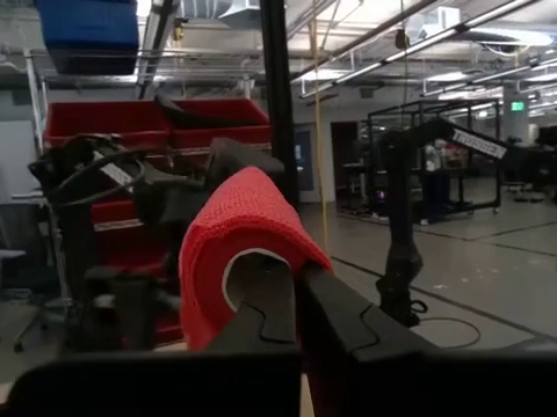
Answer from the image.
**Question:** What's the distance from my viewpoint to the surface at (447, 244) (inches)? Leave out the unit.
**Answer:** 175.0

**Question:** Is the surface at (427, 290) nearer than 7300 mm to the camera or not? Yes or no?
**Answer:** Yes

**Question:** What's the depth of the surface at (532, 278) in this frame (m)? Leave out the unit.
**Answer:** 3.169

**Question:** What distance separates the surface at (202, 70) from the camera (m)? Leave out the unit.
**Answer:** 4.368

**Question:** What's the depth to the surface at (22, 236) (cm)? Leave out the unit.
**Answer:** 284.4

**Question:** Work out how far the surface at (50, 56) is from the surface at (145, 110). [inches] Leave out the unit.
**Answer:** 19.3

